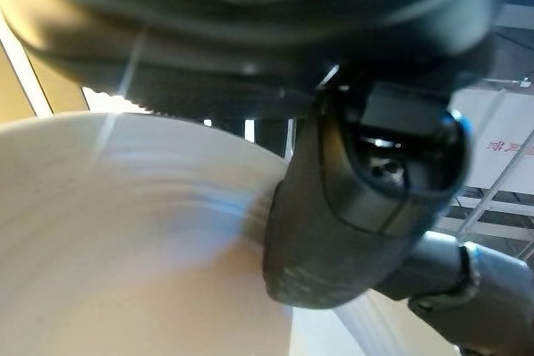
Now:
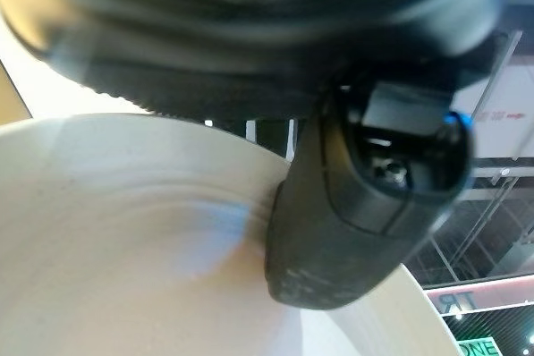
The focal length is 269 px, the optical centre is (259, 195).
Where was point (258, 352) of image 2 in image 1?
[208, 329]
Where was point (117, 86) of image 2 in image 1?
on the gripper
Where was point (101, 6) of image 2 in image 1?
on the gripper
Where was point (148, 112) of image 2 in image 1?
on the gripper
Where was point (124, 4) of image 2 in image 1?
on the gripper
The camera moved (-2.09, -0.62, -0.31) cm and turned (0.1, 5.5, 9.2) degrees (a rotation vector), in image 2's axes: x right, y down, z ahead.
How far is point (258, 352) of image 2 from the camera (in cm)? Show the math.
Match in image 1: (208, 329)
Lens distortion: small
With the camera's turn undone = (208, 329) rotated by (-0.1, -5.5, -9.2) degrees = (204, 341)
Parallax in x = 204 - 258 = -54 px
Pixels from centre = 204 - 259 = -55 px
Depth = (focal length × move right - pixels from centre × move ahead) / parallax = (269 × (-2.09) - (-55) × (-0.31)) / (-54) = (-562.21 - 17.05) / (-54) = -579.26 / (-54) = 10.7 cm
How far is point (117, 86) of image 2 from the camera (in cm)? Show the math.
Match in image 1: it moves with the camera, so can't triangulate
Depth ≈ 6.5 cm
